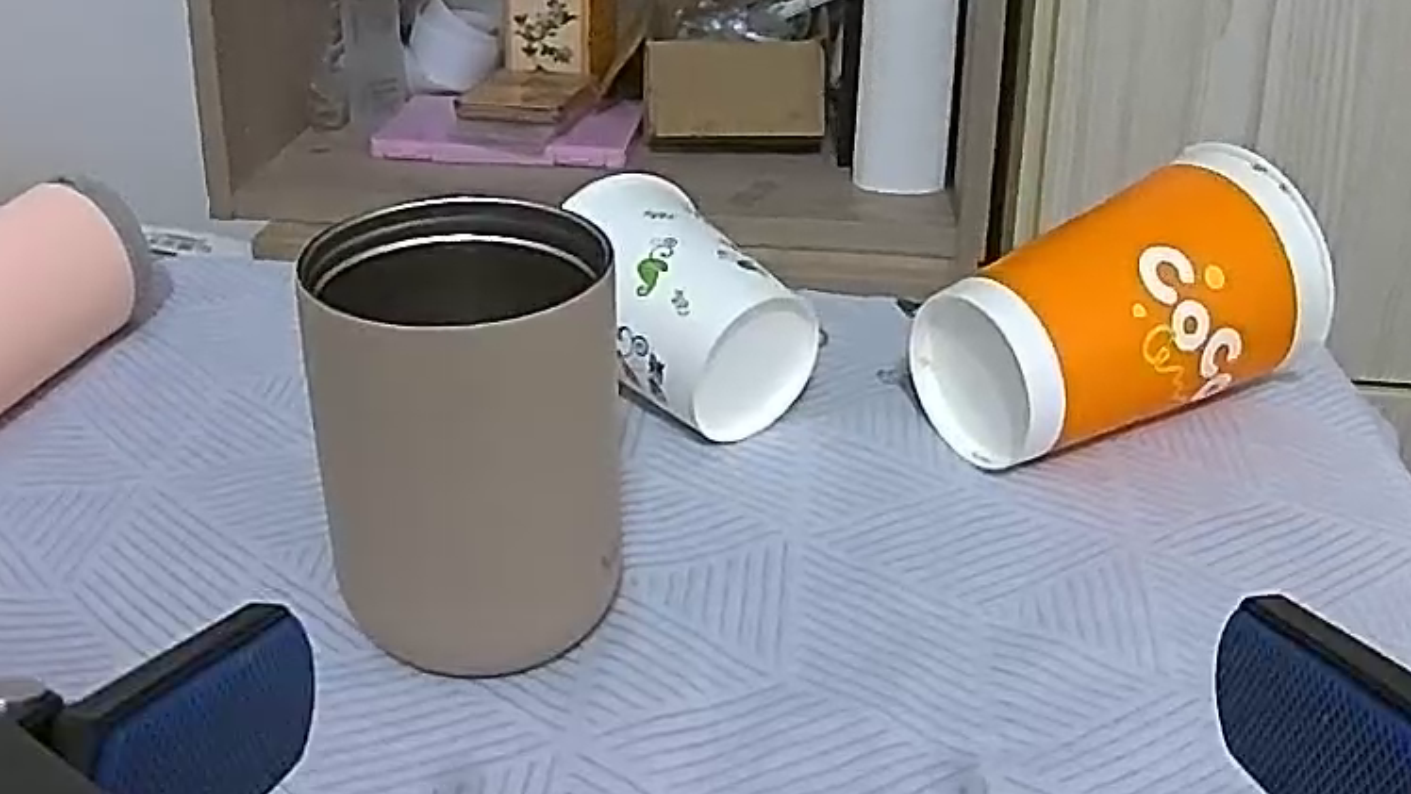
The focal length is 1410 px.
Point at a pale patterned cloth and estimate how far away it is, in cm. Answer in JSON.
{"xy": [968, 689], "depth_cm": 34.4}
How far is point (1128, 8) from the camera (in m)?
0.692
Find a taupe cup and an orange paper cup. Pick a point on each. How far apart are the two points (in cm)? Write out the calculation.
Taupe cup: pixel (463, 434), depth: about 30.4 cm
Orange paper cup: pixel (1128, 330), depth: about 42.5 cm
Difference in the image plane: about 18.1 cm
Depth difference = 42.5 - 30.4 = 12.1 cm
Total distance = sqrt(difference in the image plane^2 + depth difference^2) = sqrt(18.1^2 + 12.1^2) = 21.8 cm
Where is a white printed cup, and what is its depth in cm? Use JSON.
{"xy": [698, 325], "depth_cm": 42.5}
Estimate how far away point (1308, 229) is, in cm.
45.8
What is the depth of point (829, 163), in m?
0.913
